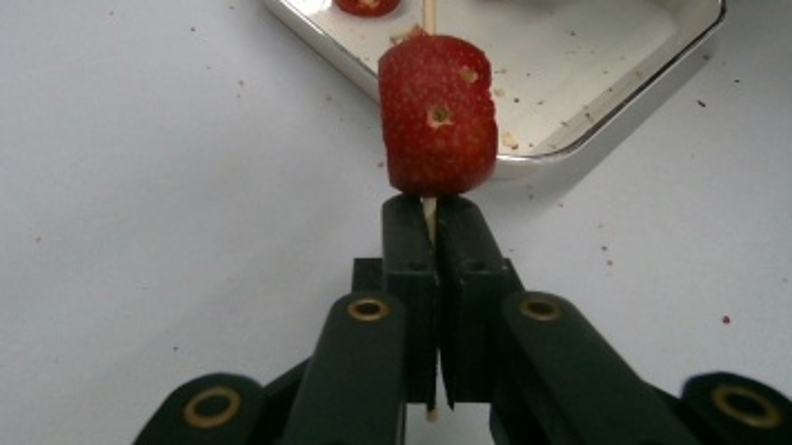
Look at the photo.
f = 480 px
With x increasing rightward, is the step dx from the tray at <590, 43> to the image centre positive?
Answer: no
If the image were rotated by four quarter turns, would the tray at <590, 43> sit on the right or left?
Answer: right
